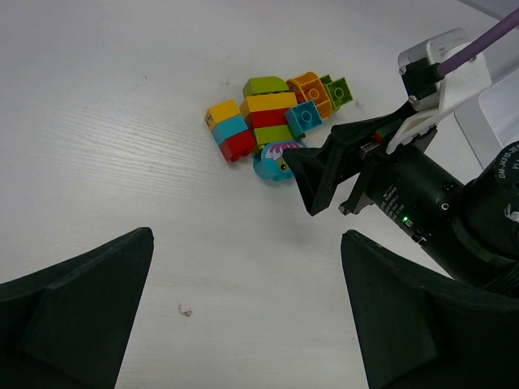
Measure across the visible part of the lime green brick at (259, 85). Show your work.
Physical size: about 4.9 cm
Opposite edges: (243, 88), (284, 82)
Apparent size = sqrt((284 - 243)^2 + (88 - 82)^2) = 41 px
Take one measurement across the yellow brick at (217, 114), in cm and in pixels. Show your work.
Physical size: about 3.9 cm
Opposite edges: (206, 122), (235, 104)
Apparent size = sqrt((235 - 206)^2 + (122 - 104)^2) = 34 px
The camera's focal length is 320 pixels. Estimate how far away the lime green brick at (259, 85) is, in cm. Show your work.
Distance from the camera = focal length * physical size / apparent size = 320 * 4.9 / 41 = 38.2 cm
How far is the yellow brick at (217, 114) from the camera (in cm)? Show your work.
Distance from the camera = focal length * physical size / apparent size = 320 * 3.9 / 34 = 36.7 cm
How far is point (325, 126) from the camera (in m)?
0.42
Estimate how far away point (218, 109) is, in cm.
34.7
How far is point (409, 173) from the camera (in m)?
0.24
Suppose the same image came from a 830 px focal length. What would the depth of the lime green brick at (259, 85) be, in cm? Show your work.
Distance from the camera = focal length * physical size / apparent size = 830 * 4.9 / 41 = 99.2 cm
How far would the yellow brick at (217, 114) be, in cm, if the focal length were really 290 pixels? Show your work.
Distance from the camera = focal length * physical size / apparent size = 290 * 3.9 / 34 = 33.3 cm
